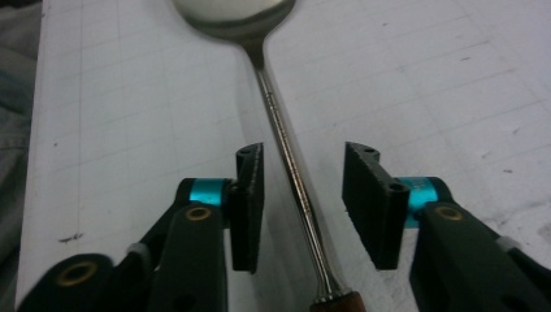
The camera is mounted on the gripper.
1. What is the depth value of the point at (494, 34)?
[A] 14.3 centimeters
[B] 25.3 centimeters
A
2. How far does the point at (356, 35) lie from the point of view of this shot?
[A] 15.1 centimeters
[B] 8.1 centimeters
A
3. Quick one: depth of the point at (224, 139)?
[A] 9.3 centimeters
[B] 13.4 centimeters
B
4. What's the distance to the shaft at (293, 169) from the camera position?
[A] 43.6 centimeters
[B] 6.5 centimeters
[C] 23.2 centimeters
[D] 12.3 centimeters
D
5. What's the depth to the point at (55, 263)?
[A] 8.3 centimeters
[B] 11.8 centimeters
B
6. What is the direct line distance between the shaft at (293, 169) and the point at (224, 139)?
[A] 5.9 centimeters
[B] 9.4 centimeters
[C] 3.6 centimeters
C
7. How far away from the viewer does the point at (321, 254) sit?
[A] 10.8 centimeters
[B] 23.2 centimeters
A
